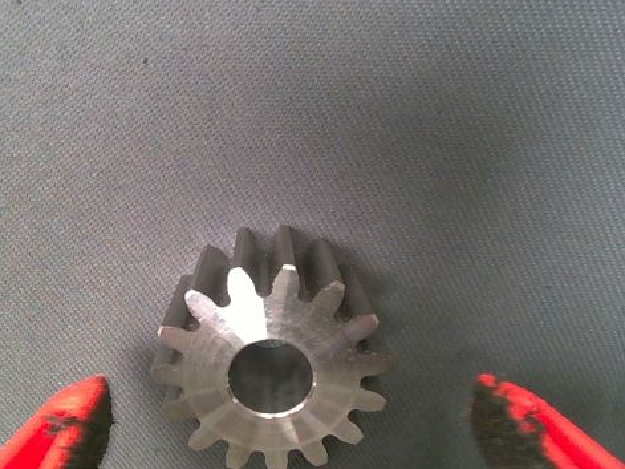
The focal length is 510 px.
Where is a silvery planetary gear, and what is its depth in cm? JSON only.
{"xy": [263, 360], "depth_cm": 10.0}
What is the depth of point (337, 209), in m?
0.10
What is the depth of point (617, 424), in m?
0.12
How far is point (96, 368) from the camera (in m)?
0.12
